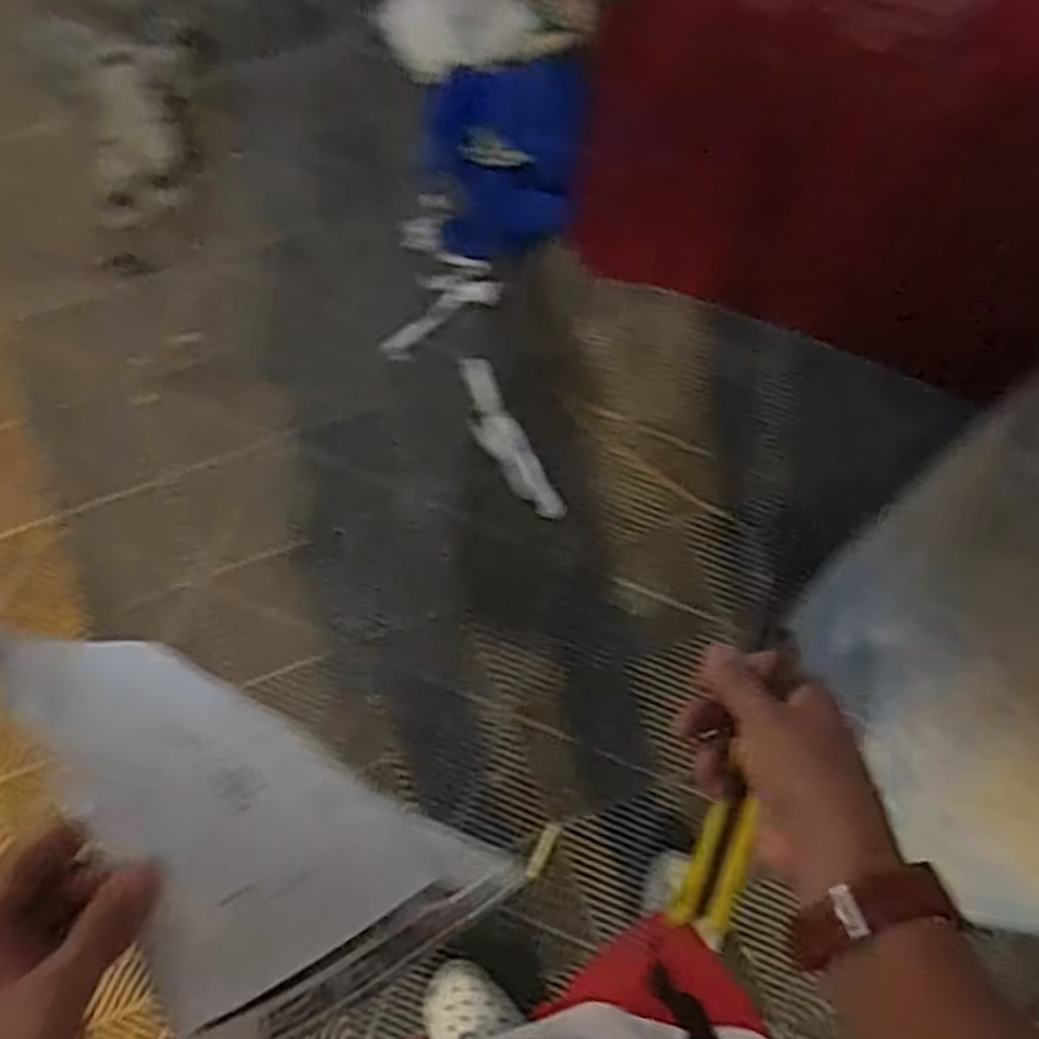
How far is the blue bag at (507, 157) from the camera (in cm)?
169.4
